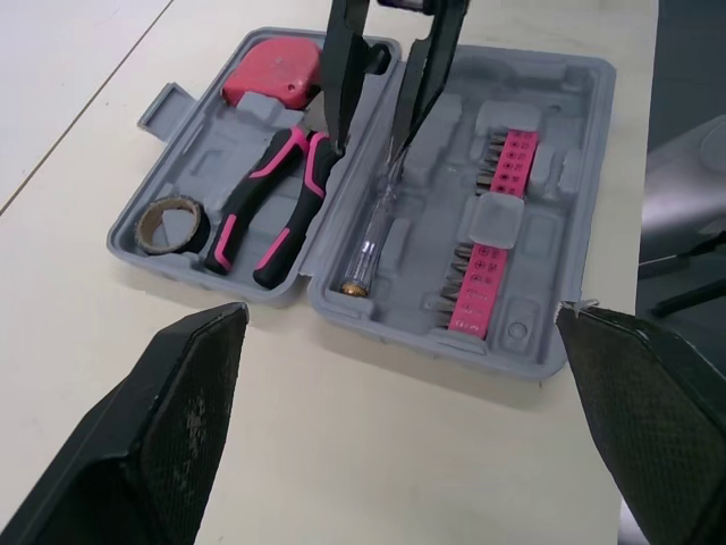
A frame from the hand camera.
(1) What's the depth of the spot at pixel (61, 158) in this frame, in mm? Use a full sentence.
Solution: From the viewpoint of this photo, the spot at pixel (61, 158) is 312 mm away.
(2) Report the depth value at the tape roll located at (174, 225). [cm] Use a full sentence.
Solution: The distance from the camera to the tape roll located at (174, 225) is 25.6 cm.
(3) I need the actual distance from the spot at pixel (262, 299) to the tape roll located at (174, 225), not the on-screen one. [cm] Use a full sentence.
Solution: Going straight from the spot at pixel (262, 299) to the tape roll located at (174, 225) covers 8.1 cm.
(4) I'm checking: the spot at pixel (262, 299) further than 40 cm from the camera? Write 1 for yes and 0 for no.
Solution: 0
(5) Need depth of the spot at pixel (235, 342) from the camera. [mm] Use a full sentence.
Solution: The distance between the lens and the spot at pixel (235, 342) is 91 mm.
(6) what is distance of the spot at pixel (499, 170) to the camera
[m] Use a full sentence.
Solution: The depth of the spot at pixel (499, 170) is 0.231 m.
